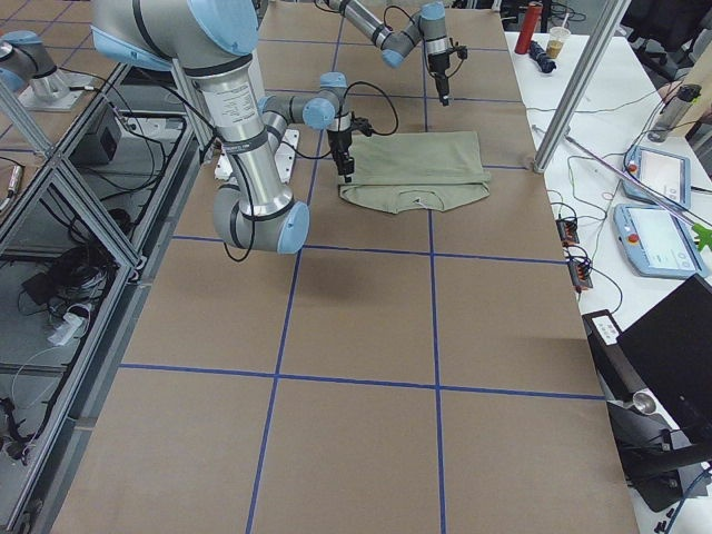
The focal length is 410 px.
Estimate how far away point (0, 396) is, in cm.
170.5
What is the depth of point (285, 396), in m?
0.99
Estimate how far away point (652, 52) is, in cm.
337.1
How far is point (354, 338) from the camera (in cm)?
108.0
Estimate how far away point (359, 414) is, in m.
0.97
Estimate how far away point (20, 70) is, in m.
1.51
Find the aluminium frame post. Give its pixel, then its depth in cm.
(607, 22), 102.5 cm
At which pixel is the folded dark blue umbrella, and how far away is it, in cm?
(536, 52), 203.0 cm
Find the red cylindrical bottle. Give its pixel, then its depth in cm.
(531, 19), 194.5 cm
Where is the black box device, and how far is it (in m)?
(101, 142), 2.419 m
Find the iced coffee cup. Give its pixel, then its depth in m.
(557, 37), 2.018 m
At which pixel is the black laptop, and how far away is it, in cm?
(671, 345), 86.1 cm
